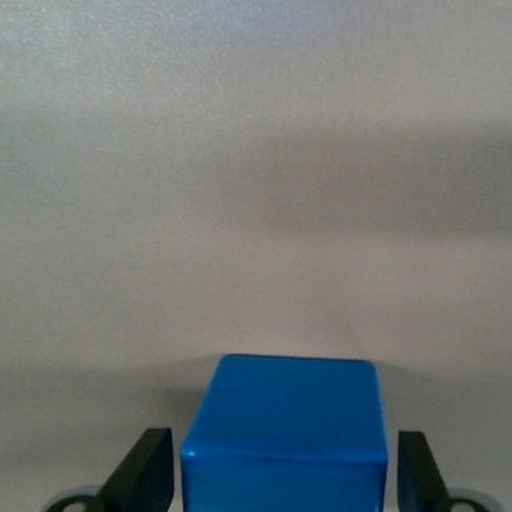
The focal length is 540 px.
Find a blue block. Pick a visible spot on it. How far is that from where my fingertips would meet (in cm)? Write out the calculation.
Where the fingertips would meet: pixel (289, 456), depth ≈ 16.4 cm
Blue block: pixel (283, 452), depth ≈ 13.4 cm
Forward = object depth − fingertip depth = 13.4 − 16.4 = -3.0 cm
Right of the fingertips ≈ 0.0 cm
Down from the fingertips ≈ -1.2 cm
Distance = √(forward² + right² + down²) = √((-3.0)² + 0.0² + (-1.2)²) = 3.2 cm
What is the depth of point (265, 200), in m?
0.162
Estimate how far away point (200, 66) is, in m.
0.150
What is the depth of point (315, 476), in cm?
13.4
